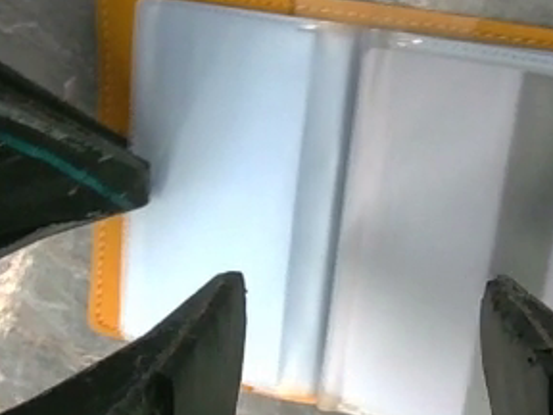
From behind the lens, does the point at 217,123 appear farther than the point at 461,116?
Yes

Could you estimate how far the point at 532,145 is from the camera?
160 millimetres

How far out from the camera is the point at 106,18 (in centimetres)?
20.8

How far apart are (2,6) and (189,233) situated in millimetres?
88

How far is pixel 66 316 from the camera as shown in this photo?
0.788 ft

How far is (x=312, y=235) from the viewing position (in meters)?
0.180

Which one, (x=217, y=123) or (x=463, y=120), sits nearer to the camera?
(x=463, y=120)

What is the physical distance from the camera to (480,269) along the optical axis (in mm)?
167

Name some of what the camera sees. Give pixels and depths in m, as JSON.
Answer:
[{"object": "pale grey strip", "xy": [538, 173], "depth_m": 0.161}]

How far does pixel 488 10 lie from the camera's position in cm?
16.4

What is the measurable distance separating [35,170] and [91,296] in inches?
2.45

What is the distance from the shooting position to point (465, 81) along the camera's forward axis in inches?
6.40

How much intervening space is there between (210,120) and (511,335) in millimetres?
100

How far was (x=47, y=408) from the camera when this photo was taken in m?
0.090

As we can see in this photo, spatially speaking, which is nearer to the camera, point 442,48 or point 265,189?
point 442,48

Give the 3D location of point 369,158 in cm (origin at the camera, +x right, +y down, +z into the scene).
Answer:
(2.2, -1.1, 17.1)

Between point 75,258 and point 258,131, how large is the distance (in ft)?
0.267

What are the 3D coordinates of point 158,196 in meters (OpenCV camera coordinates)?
(-0.030, -0.003, 0.204)
